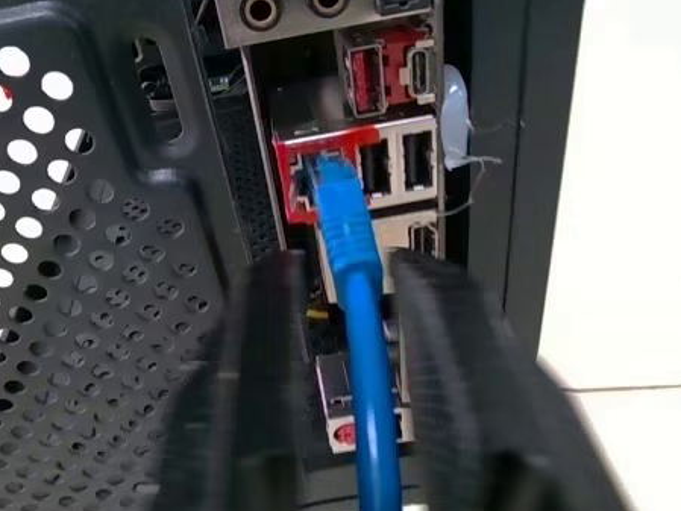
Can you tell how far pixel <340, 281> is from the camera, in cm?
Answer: 9.3 centimeters
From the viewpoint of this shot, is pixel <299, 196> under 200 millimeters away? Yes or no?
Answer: Yes
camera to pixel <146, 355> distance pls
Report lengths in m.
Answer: 0.140 meters
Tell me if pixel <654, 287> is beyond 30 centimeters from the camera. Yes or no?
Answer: No
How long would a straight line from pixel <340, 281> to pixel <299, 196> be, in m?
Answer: 0.033 meters
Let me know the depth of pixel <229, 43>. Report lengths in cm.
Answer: 9.8 centimeters
